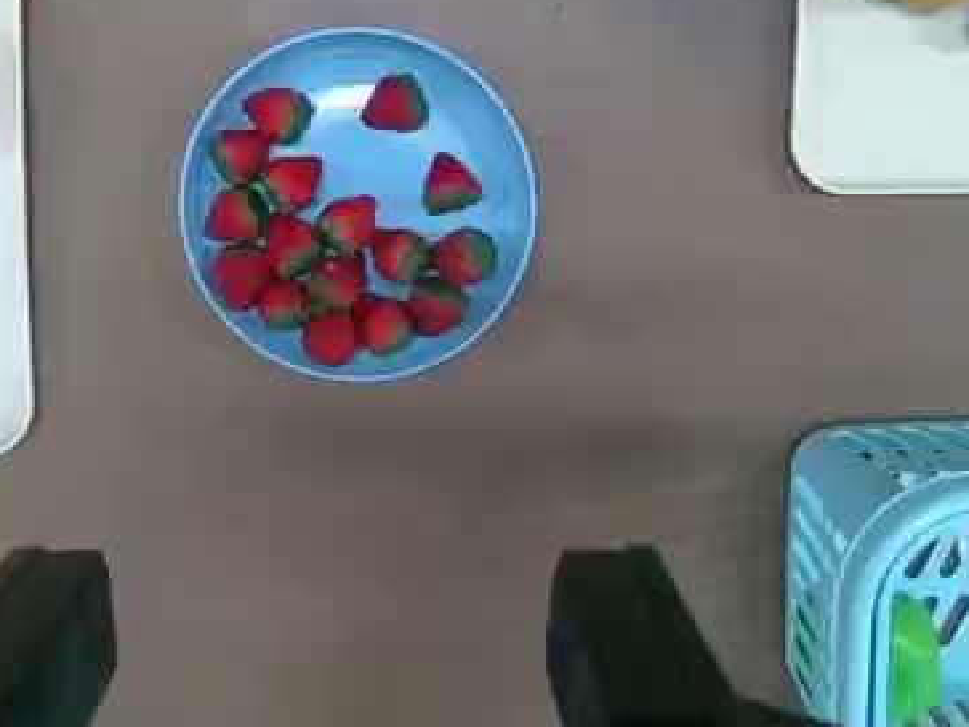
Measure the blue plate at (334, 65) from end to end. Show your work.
True size ≈ 19.9 cm
Endpoints: (179, 205), (536, 205)
Size in the image = 536 − 179 = 357 px
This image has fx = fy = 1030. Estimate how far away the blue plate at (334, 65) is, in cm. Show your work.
Depth = focal length × true size / size in the image = 1030 × 19.9 / 357 = 57.4 cm
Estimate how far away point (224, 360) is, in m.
0.613
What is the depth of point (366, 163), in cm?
58.7
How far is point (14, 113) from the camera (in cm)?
58.9
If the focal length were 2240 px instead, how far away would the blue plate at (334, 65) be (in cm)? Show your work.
Depth = focal length × true size / size in the image = 2240 × 19.9 / 357 = 124.9 cm
